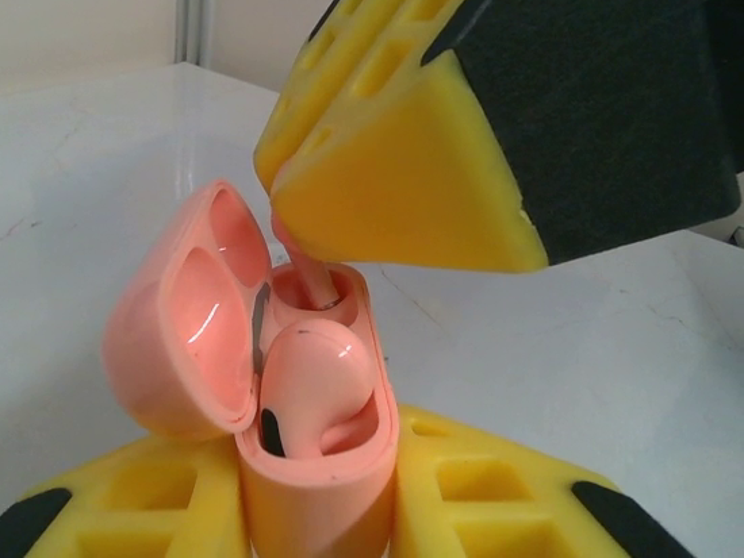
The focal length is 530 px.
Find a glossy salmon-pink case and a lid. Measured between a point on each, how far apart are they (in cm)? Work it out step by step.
Glossy salmon-pink case: at (195, 322), depth: about 7.2 cm
Lid: at (219, 254), depth: about 8.4 cm
Difference in the image plane: about 0.9 cm
Depth difference = 8.4 - 7.2 = 1.2 cm
Distance = sqrt(difference in the image plane^2 + depth difference^2) = sqrt(0.9^2 + 1.2^2) = 1.5 cm
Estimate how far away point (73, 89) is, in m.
0.585
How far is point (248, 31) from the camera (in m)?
0.755
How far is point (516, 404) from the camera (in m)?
0.285
